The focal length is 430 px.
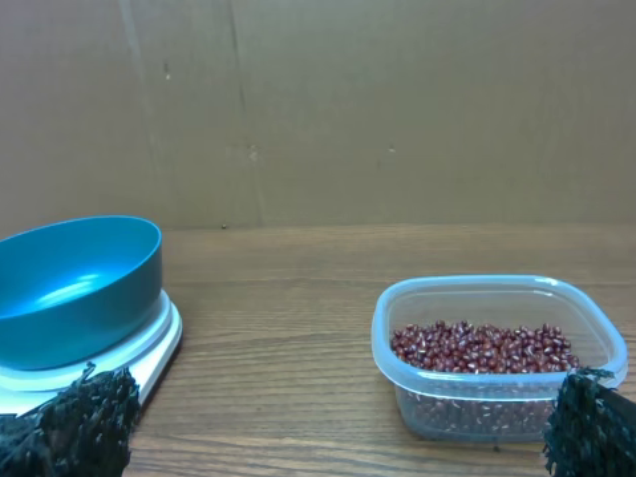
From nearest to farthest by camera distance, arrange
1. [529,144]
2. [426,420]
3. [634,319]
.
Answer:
[426,420], [634,319], [529,144]

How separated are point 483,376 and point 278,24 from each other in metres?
0.47

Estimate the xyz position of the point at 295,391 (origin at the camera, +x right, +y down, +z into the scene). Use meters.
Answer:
(-0.018, 0.123, 0.349)

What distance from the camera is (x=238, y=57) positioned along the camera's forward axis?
557 mm

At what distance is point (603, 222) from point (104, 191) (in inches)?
28.71

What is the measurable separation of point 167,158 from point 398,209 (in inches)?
13.37

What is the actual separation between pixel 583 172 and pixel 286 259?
1.355 ft

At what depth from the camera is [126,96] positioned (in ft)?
1.98

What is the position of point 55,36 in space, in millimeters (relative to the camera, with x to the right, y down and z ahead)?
(-340, -262, 580)

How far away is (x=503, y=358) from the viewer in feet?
0.97

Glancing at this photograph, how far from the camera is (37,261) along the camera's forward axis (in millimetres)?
429

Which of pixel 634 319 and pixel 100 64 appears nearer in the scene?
pixel 634 319

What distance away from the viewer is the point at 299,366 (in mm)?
376

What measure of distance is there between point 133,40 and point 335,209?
0.34 m

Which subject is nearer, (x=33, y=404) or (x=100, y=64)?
(x=33, y=404)

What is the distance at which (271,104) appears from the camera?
0.58 m

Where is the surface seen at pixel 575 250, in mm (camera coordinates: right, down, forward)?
(319, 15, 509)

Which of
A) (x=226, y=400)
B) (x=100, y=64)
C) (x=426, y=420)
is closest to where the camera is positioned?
(x=426, y=420)

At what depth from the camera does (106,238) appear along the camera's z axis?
0.45m

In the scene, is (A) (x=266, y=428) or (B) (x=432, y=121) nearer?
(A) (x=266, y=428)

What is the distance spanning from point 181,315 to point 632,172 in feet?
1.94

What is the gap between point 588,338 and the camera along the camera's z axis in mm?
286

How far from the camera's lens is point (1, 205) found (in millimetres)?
713
